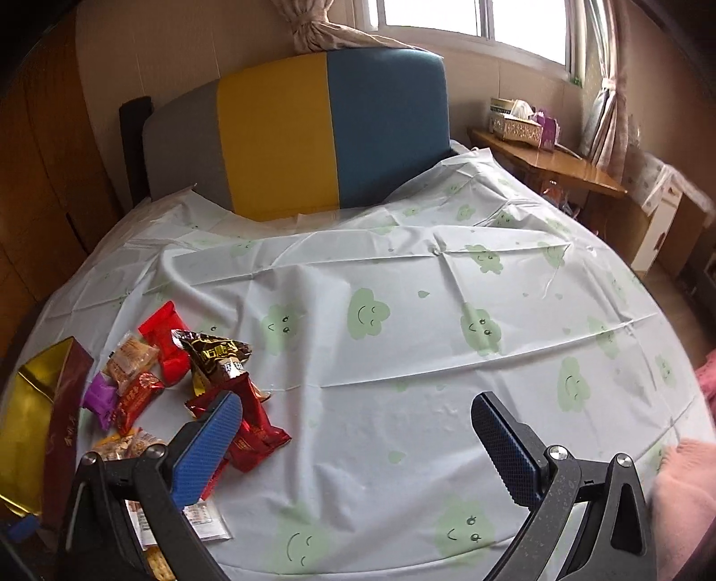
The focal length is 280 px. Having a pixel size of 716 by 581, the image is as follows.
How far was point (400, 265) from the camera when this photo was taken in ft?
1.118

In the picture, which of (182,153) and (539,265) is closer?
(539,265)

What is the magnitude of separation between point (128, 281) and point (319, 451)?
0.460 m

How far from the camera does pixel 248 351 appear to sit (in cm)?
26.1

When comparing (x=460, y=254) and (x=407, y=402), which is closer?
(x=407, y=402)

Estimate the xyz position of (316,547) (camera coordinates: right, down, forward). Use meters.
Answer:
(-0.028, 0.171, 0.144)

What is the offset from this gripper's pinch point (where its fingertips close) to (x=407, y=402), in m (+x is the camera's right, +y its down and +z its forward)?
(0.043, 0.041, 0.095)

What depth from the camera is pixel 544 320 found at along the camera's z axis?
0.876 ft

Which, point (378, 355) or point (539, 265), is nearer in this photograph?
point (378, 355)

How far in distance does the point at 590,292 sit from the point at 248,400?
0.436 m

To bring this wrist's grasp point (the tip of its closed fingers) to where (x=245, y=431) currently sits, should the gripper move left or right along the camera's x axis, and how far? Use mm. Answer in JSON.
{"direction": "left", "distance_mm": 82}

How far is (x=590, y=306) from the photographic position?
27.2 centimetres

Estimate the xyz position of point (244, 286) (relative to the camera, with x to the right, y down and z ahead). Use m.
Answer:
(-0.143, -0.033, 0.334)

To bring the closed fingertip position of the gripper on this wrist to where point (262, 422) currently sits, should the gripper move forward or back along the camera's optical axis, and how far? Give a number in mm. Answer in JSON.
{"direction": "forward", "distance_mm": 57}

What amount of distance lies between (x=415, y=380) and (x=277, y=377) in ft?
0.419

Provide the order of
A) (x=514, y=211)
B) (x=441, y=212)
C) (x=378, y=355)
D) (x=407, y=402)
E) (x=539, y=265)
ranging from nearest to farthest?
(x=407, y=402) < (x=378, y=355) < (x=539, y=265) < (x=514, y=211) < (x=441, y=212)

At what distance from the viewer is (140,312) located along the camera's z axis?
0.318 metres

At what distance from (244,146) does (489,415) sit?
94.8 cm

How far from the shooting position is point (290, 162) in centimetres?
76.3

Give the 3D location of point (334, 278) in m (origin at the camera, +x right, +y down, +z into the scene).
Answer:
(-0.025, -0.040, 0.329)

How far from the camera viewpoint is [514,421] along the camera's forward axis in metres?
0.079

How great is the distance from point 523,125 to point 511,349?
0.943 meters

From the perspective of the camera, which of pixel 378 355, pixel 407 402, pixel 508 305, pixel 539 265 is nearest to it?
pixel 407 402

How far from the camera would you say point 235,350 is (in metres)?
0.238

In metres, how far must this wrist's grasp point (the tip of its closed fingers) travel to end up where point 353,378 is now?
0.118

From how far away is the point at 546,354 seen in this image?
0.239 meters

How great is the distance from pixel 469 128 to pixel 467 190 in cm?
59.4
